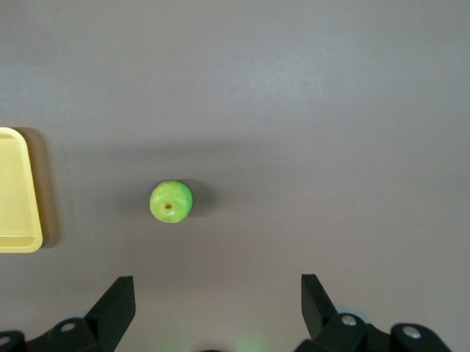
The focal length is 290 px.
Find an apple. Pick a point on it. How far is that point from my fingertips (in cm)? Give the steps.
Where the fingertips would meet: at (218, 280), depth ~ 16.4 cm
Apple: at (170, 202), depth ~ 52.7 cm
Ahead = object depth - fingertip depth = 52.7 - 16.4 = 36.3 cm
Right of the fingertips ~ -11.2 cm
Down from the fingertips ~ -1.4 cm
Distance = sqrt(ahead**2 + right**2 + down**2) = sqrt(36.3**2 + (-11.2)**2 + (-1.4)**2) = 38.0 cm
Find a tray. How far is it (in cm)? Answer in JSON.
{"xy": [15, 243], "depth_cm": 60.3}
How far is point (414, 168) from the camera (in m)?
0.571
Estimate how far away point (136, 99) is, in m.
0.549
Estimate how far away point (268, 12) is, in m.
0.509
